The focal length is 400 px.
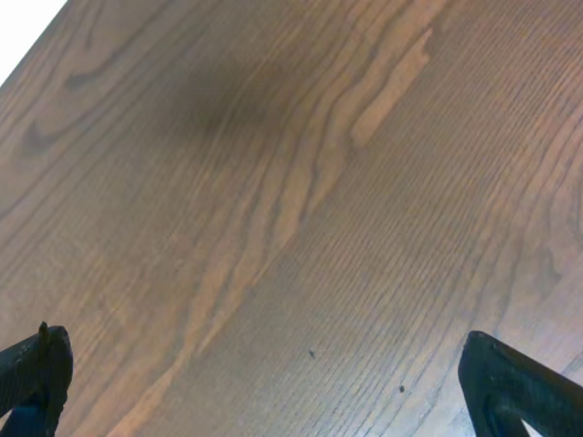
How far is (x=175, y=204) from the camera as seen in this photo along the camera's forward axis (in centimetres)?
35.6

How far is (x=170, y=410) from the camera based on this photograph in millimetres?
329

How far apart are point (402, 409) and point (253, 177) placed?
22.2cm

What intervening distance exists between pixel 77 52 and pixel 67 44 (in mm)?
17

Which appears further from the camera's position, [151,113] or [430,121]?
[151,113]

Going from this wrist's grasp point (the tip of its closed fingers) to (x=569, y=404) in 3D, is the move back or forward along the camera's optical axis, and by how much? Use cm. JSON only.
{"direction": "back", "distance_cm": 2.8}

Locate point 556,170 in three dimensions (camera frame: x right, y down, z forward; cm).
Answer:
(20.6, -3.7, 31.9)

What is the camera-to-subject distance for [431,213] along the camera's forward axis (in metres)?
0.326

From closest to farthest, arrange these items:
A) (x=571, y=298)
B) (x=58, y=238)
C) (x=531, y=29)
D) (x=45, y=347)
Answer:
1. (x=45, y=347)
2. (x=571, y=298)
3. (x=531, y=29)
4. (x=58, y=238)

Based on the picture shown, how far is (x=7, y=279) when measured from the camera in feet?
1.203

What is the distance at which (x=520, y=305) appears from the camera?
0.308 m

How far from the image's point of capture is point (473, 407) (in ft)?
0.308

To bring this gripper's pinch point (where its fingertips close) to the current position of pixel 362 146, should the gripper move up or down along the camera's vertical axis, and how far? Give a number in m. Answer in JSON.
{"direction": "up", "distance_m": 0.096}

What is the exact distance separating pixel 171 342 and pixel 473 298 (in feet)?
0.819

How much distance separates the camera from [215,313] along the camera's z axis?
336mm

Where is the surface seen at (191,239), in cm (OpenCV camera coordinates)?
(-9.0, 1.9, 34.9)

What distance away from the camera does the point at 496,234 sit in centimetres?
31.7

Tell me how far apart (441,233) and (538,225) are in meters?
0.071

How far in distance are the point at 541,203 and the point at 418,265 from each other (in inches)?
4.11

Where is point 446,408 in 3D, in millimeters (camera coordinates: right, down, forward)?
(116, 143, 304)

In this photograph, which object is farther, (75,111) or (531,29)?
(75,111)

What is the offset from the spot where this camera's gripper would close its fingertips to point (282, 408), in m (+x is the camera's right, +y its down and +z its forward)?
(-0.001, 0.119, 0.223)

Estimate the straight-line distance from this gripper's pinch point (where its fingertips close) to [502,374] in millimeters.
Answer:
51

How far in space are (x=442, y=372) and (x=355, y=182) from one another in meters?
0.163

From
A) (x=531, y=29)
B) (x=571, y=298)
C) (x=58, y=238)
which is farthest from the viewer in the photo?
(x=58, y=238)

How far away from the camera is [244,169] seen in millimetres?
352

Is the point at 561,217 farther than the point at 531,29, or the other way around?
the point at 531,29
